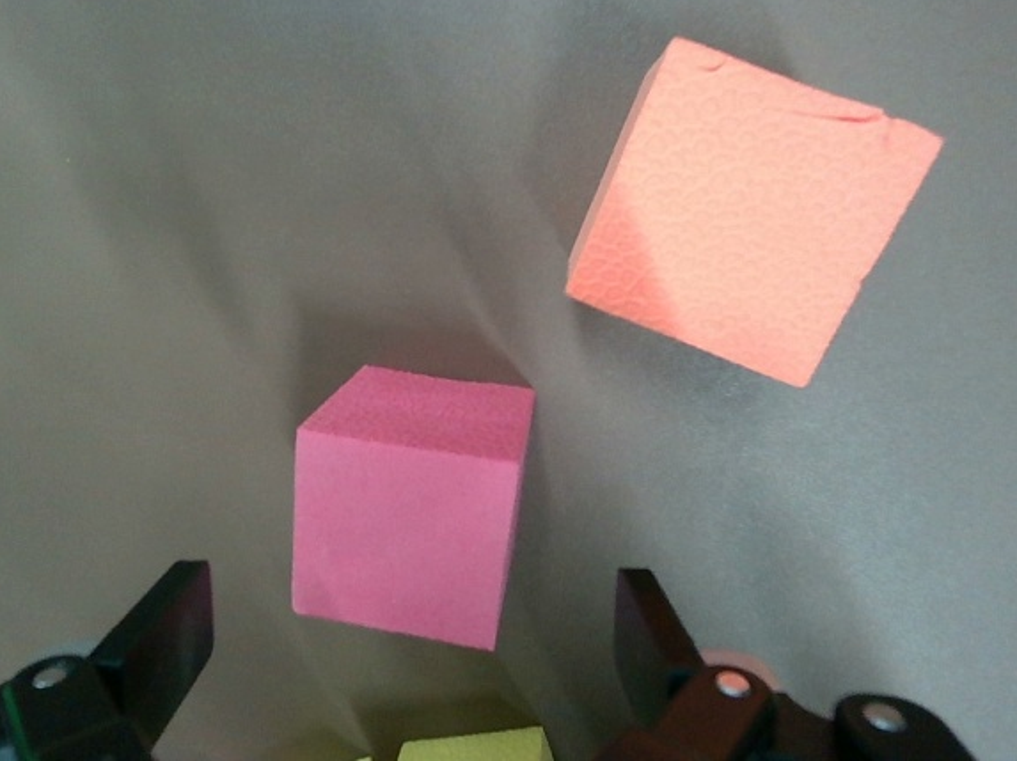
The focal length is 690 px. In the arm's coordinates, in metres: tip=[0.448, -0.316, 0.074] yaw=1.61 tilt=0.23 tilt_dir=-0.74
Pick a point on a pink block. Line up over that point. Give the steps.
Pink block: pixel (410, 458)
Spot straight below the gripper: (433, 551)
Error right in the picture ≈ -0.006 m
Error up in the picture ≈ 0.027 m
Picture right, in the arm's axes = (cos(yaw), sin(yaw)) = (cos(1.61), sin(1.61)) = (-0.039, 0.999)
Picture up, in the arm's axes = (-sin(yaw), cos(yaw)) = (-0.999, -0.039)
Move = error right · picture right + error up · picture up = -0.006 · (-0.039, 0.999) + 0.027 · (-0.999, -0.039) = (-0.027, -0.007) m
New position = tip + move = (0.448, -0.316) + (-0.027, -0.007) = (0.421, -0.323) m
Length of the move = √((-0.027)² + (-0.007)²) = 0.028 m
Lined up before moving (within 0.02 m)? 0.028 ≥ 0.02, so no
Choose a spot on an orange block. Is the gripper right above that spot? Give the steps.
Orange block: pixel (755, 194)
Spot straight below the gripper: (433, 551)
Error right in the picture ≈ 0.074 m
Error up in the picture ≈ 0.094 m
Picture right, in the arm's axes = (cos(yaw), sin(yaw)) = (cos(1.61), sin(1.61)) = (-0.039, 0.999)
Picture up, in the arm's axes = (-sin(yaw), cos(yaw)) = (-0.999, -0.039)
Move = error right · picture right + error up · picture up = 0.074 · (-0.039, 0.999) + 0.094 · (-0.999, -0.039) = (-0.097, 0.070) m
New position = tip + move = (0.448, -0.316) + (-0.097, 0.070) = (0.351, -0.246) m
Length of the move = √((-0.097)² + 0.070²) = 0.120 m
Lined up (within 0.02 m)? 0.120 ≥ 0.02, so no
